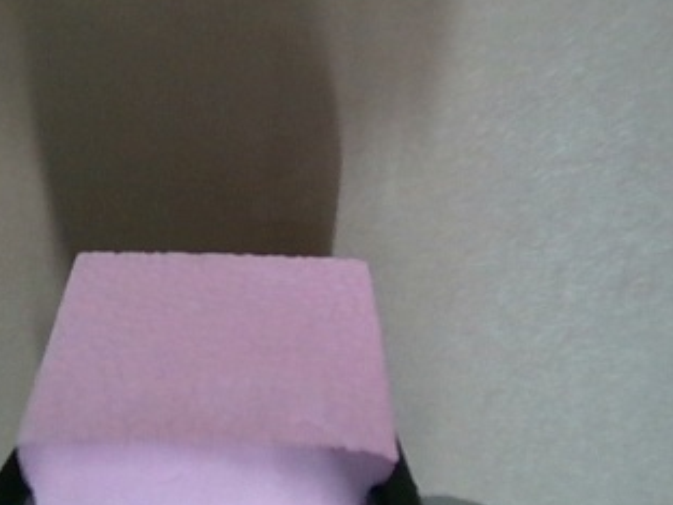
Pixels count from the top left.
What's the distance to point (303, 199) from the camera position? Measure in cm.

19.5

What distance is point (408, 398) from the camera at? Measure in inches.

8.6

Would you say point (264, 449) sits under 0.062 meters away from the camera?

no

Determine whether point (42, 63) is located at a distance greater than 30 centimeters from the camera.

no

